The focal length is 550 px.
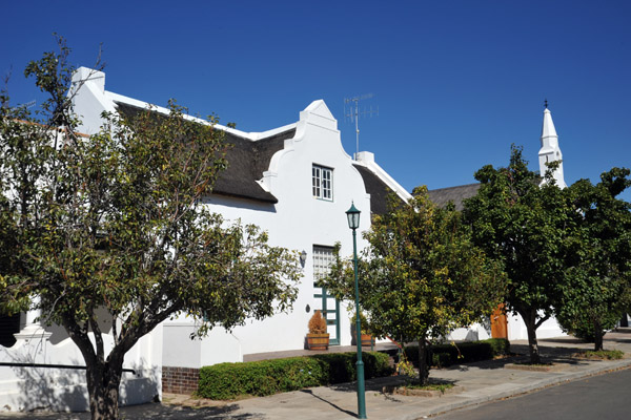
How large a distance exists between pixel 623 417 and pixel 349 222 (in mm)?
6779

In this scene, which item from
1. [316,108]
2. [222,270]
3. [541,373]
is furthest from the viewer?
[316,108]

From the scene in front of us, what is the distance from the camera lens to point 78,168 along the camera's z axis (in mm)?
8297

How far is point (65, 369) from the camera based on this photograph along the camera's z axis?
12.4 metres

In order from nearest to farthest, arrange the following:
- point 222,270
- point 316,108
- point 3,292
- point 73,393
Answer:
1. point 3,292
2. point 222,270
3. point 73,393
4. point 316,108

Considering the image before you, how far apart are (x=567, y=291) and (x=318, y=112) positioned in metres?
11.4

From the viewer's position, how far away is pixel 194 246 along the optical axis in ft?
28.3

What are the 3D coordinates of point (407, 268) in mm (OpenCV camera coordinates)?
(2292, 1454, 13781)

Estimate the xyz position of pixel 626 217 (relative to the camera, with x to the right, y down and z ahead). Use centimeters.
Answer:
(1129, 29, 2011)

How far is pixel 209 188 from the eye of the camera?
9359 millimetres

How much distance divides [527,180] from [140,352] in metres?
14.7

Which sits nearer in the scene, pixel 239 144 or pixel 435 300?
pixel 435 300

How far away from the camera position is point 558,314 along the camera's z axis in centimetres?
1841

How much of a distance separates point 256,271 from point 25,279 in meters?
3.36

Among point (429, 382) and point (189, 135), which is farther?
point (429, 382)

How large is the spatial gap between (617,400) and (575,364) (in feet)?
25.5

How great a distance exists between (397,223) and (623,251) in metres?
10.9

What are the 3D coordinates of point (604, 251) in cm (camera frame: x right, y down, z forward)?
(1043, 150, 2000)

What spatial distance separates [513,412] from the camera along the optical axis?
39.7 ft

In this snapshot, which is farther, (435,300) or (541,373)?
(541,373)

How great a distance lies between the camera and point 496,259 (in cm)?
1848

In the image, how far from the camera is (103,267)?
7.36 metres

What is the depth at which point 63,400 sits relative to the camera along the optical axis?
1215cm
